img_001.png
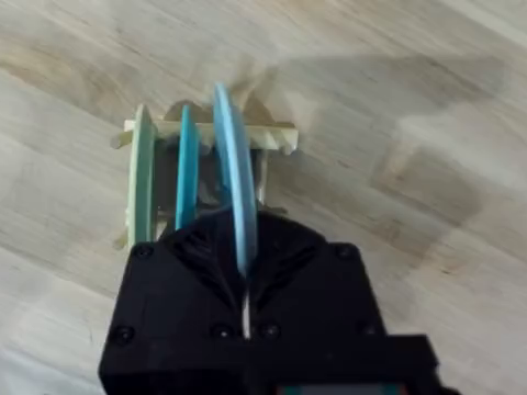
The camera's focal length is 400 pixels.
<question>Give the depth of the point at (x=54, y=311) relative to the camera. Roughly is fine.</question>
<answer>About 338 mm.</answer>
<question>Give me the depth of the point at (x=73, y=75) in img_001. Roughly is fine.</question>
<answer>About 290 mm.</answer>
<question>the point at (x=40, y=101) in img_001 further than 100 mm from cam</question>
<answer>Yes.</answer>
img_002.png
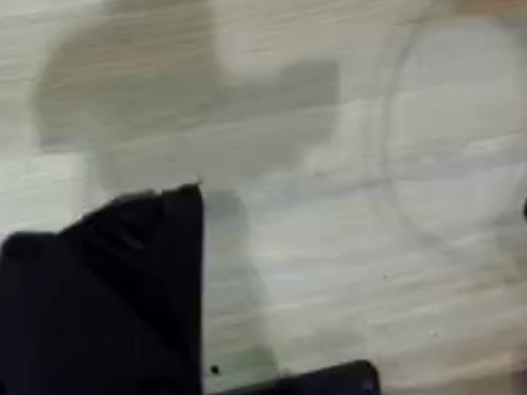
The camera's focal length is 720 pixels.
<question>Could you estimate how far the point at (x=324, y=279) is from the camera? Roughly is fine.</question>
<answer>About 534 mm.</answer>
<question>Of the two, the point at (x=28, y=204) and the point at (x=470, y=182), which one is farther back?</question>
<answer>The point at (x=470, y=182).</answer>
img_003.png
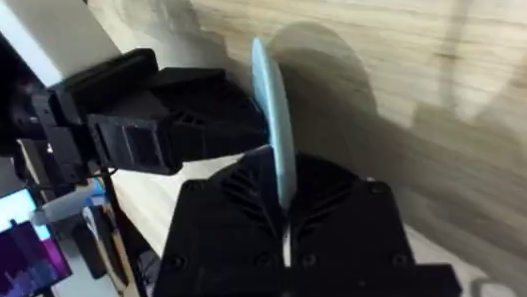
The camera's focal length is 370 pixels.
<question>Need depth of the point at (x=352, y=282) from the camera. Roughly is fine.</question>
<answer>About 108 mm.</answer>
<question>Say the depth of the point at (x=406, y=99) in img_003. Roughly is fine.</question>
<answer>About 163 mm.</answer>
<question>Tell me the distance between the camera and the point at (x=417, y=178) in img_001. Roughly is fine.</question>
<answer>About 316 mm.</answer>
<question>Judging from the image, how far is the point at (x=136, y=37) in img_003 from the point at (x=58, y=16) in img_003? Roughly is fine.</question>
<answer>About 149 mm.</answer>
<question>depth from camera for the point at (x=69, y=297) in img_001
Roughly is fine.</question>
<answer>About 334 mm.</answer>
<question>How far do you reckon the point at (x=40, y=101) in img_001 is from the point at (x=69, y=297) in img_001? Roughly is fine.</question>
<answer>About 163 mm.</answer>
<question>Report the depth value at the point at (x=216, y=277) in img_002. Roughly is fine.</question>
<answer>About 513 mm.</answer>
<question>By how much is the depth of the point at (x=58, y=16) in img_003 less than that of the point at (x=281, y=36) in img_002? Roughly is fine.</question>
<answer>242 mm.</answer>
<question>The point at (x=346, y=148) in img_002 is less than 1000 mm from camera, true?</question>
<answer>Yes.</answer>
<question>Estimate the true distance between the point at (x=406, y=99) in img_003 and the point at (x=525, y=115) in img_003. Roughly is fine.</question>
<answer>About 48 mm.</answer>
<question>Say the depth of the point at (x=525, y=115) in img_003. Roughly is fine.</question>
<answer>About 127 mm.</answer>
